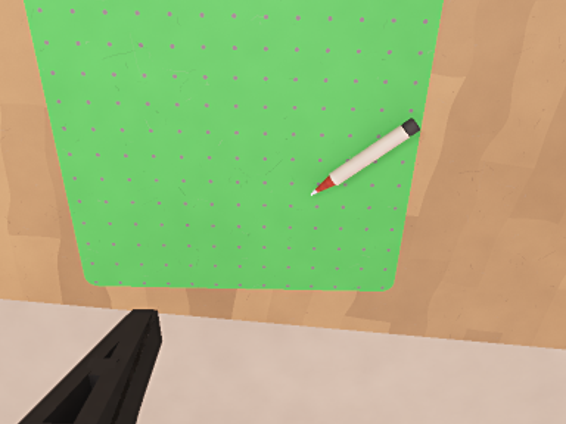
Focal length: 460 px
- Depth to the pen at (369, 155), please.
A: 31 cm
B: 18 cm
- A
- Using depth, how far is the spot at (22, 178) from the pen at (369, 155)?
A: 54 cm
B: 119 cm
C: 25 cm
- C
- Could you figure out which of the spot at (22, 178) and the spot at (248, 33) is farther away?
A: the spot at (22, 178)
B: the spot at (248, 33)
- A
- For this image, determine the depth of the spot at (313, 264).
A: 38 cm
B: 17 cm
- A
